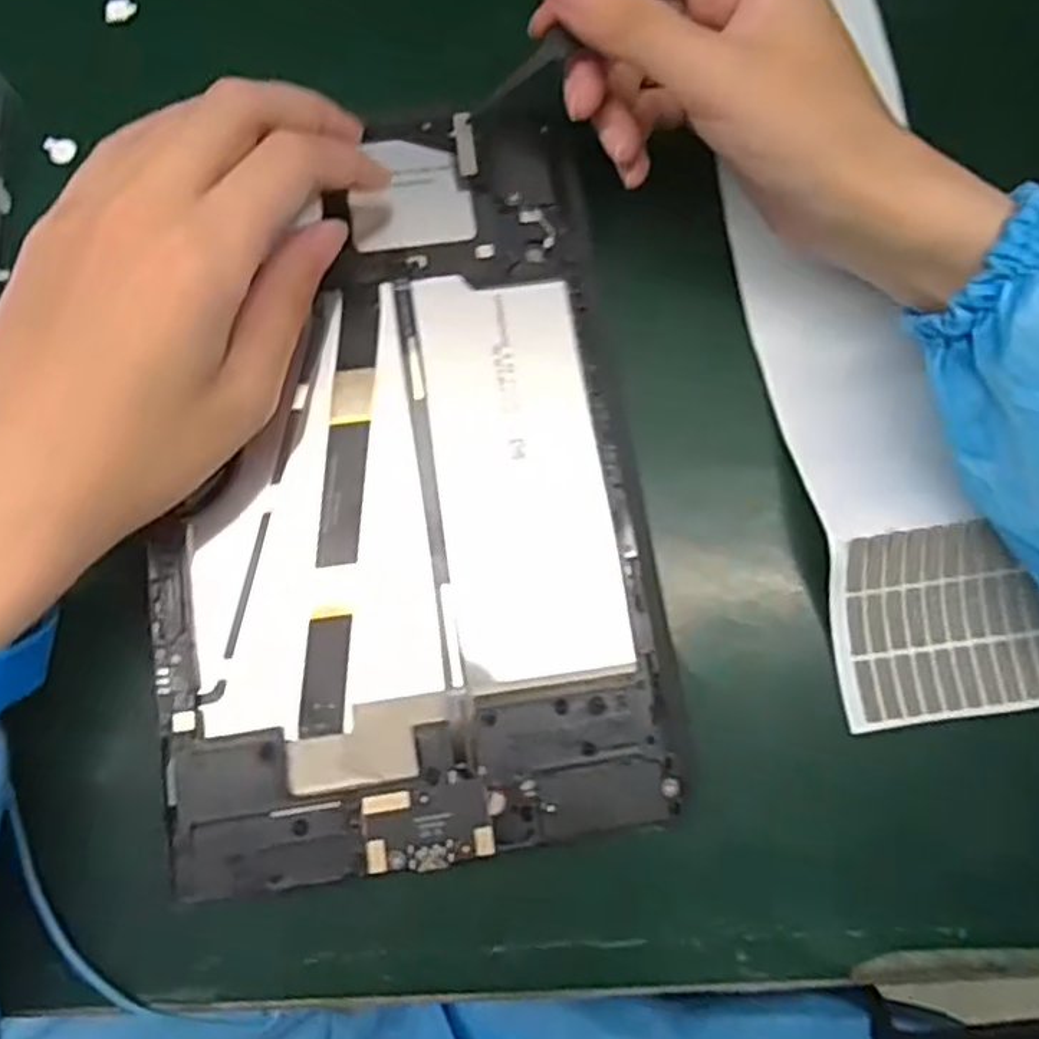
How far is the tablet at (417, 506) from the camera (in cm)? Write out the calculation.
Edges: (412, 120), (412, 871)
Physical size ~ 24.1 cm
Apparent size = 871 - 120 = 751 px
Focal length ~ 870 px
Depth = focal length * physical size / apparent size = 870 * 24.1 / 751 = 27.9 cm
